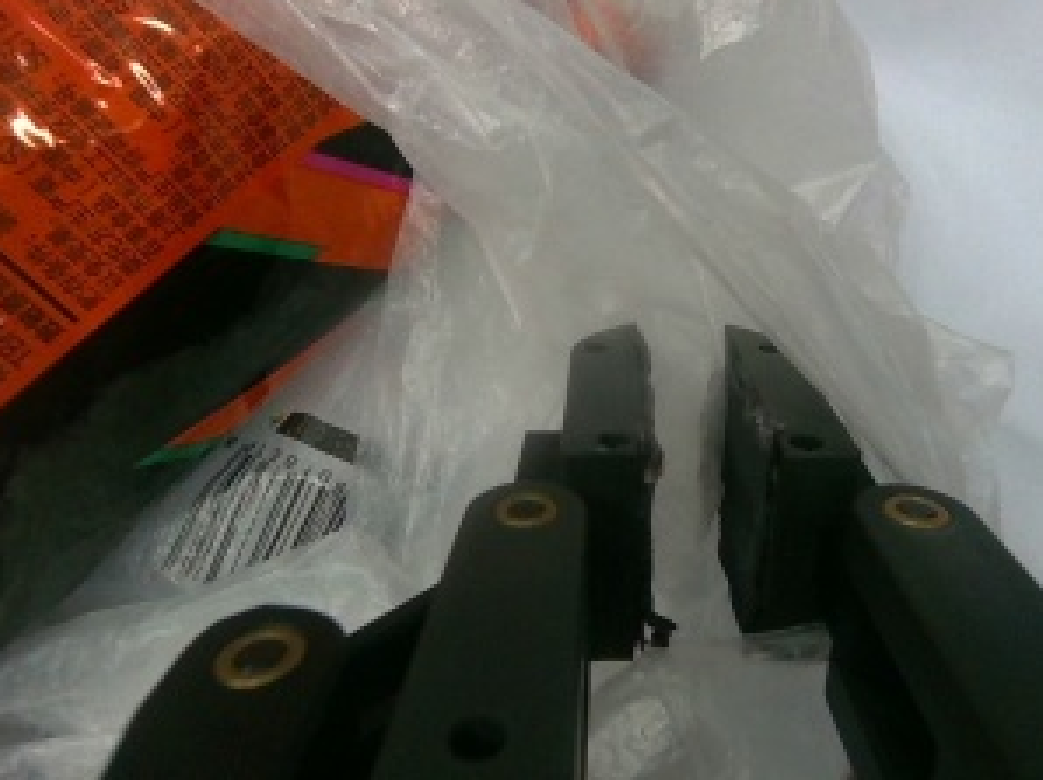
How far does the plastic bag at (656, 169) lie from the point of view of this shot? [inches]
Approx. 4.8 in.
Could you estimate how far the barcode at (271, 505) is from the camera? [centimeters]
Approx. 10.4 cm.
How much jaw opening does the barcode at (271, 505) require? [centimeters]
Approx. 1.5 cm.
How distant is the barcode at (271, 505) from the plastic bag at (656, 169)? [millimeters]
Approx. 76 mm.
